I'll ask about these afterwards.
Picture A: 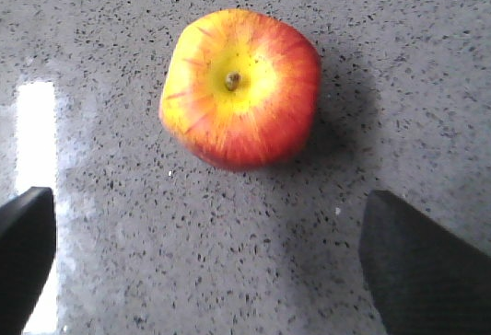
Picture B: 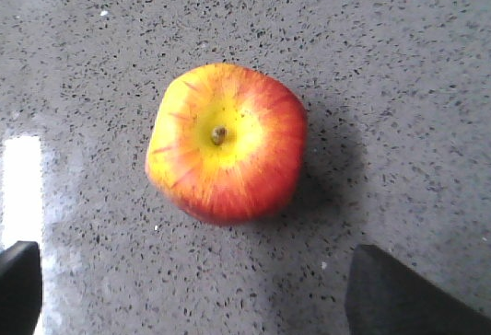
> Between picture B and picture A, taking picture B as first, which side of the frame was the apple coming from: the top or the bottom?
the bottom
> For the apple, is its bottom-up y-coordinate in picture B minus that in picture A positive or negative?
negative
